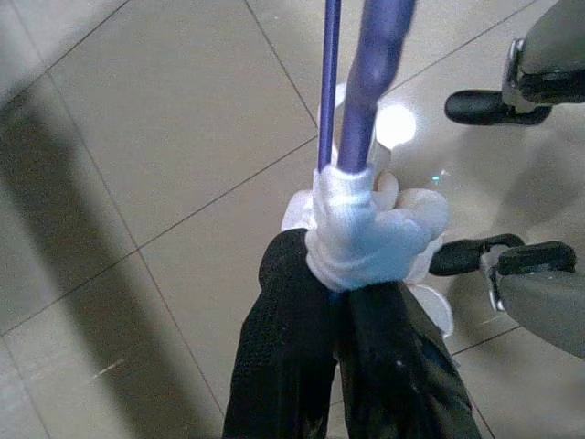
> What's the difference between how far the surface at column 431, row 165 is and how far the surface at column 533, row 78 is from the camera? [centimetres] Just the number.
32.7
> how far away is the surface at column 394, row 296 from the camera in this shot
[centimetres] Just the number.
6.2
> From where this photo was taken, how far away is the surface at column 462, row 257? [centimetres] Just the number.
71.4
> I'd like the distance from the camera to the surface at column 165, row 305. [centimetres] Just the number.
94.3
> Estimate the distance from the camera to the surface at column 516, row 230. [centimetres] Just the number.
72.4
> How far away does the surface at column 484, row 119 sit from the point where this was shot? [centimetres] Just the number.
69.7
